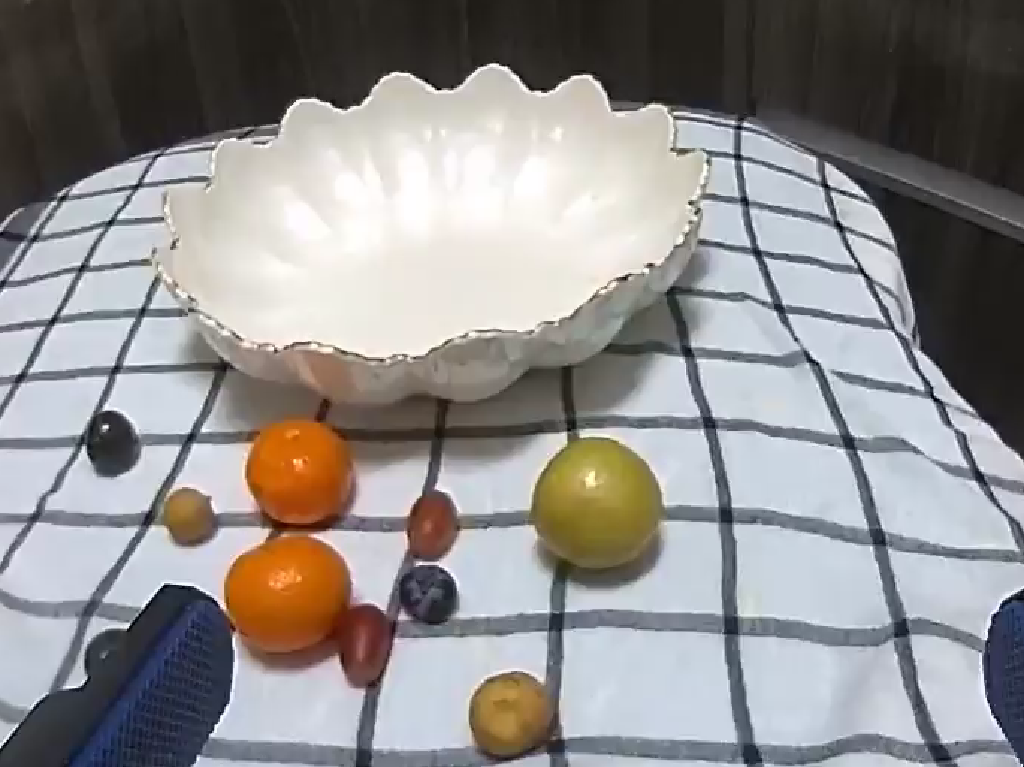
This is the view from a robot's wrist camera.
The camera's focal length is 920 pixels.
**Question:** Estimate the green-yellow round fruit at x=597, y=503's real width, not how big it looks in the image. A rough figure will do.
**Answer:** Best guess: 5 cm.

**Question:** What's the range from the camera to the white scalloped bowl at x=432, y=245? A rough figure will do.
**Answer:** Roughly 52 cm.

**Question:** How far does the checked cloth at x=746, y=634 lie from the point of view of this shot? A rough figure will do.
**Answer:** Around 31 cm.

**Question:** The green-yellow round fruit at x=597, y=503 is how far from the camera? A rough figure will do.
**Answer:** The depth is 31 cm.

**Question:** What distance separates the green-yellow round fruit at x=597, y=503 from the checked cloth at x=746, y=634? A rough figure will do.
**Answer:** My estimate is 7 cm.

